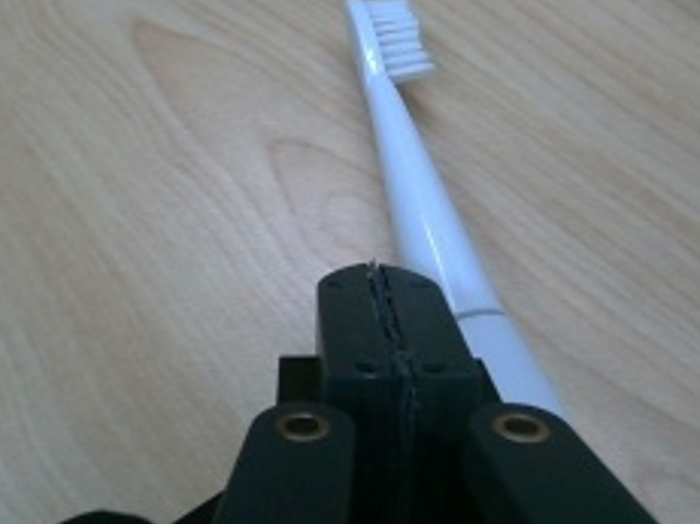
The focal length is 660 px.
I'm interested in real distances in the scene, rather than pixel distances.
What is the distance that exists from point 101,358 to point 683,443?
0.108m

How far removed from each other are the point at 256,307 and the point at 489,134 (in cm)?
6.2

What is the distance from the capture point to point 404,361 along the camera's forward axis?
0.267ft

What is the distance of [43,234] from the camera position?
144mm

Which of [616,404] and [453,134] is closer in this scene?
[616,404]

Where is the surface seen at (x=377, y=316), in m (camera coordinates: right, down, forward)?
(0.004, 0.008, 0.091)

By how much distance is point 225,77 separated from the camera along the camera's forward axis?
0.524 feet

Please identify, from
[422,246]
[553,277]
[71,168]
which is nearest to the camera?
[422,246]

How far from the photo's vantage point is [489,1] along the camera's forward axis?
161 mm

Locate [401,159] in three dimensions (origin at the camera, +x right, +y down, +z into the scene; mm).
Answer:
(10, -21, 135)

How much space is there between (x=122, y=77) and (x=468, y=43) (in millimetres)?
85

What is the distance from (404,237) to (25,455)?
0.083 meters

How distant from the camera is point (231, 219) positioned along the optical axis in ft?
0.463

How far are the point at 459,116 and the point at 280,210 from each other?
4.5 cm

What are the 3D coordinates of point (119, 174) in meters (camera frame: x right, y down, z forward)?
(-0.053, -0.020, 0.150)

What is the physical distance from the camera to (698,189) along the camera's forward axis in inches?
5.25

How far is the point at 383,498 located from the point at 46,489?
0.240 feet

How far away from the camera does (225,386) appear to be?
125 millimetres

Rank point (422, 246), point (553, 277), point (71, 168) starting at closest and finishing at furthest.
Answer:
point (422, 246)
point (553, 277)
point (71, 168)

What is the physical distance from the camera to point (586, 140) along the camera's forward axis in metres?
0.141

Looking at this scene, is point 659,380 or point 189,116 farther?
point 189,116

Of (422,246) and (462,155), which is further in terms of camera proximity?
(462,155)

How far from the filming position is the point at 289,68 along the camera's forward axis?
0.159 m
